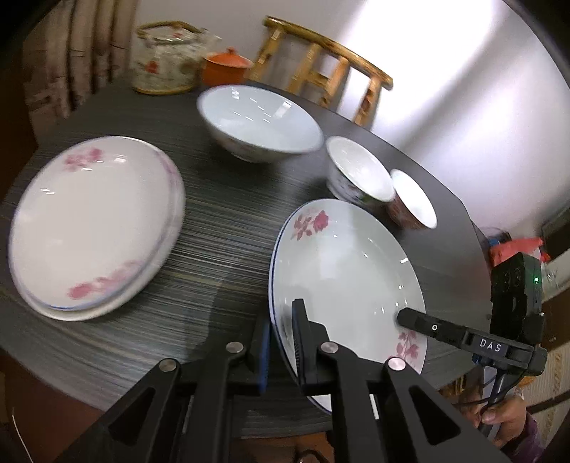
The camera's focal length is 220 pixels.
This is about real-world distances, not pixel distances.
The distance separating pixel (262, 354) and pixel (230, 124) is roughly 27 centimetres.
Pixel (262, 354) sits 8 centimetres from the camera.
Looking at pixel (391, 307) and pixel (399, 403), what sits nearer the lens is pixel (399, 403).
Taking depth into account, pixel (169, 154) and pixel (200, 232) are 11 centimetres apart.
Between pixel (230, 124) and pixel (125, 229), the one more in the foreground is pixel (125, 229).
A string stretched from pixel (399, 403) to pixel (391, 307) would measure 17 centimetres.
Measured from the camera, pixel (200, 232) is 19 centimetres away.
